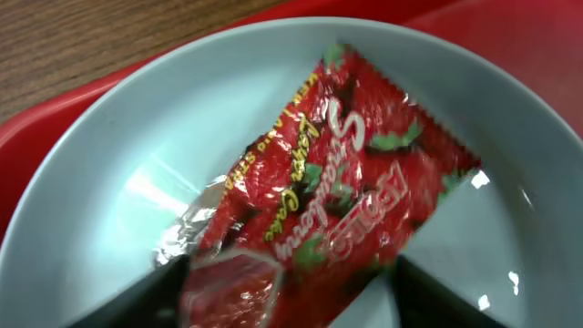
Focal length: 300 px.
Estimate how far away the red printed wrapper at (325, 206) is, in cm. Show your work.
Physical size ~ 5.4 cm
Endpoints: (254, 143), (389, 264)
Size in the image = sqrt((389 - 254)**2 + (264 - 143)**2) = 181 px
Depth = focal length * physical size / size in the image = 300 * 5.4 / 181 = 9.0 cm
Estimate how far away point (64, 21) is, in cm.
9.7
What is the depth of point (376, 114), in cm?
8.4
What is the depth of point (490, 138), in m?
0.09
